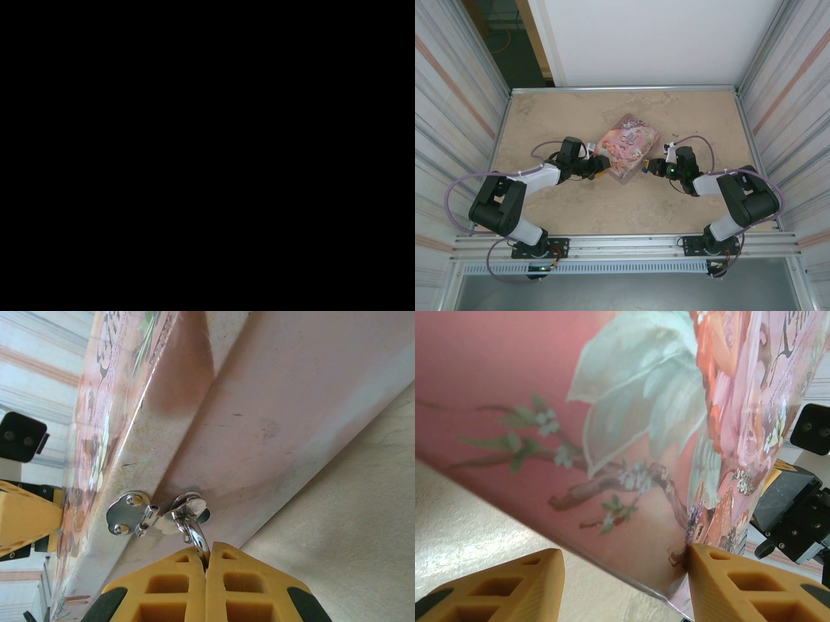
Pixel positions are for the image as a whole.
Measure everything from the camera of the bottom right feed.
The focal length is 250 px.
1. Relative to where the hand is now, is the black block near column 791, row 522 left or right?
Right.
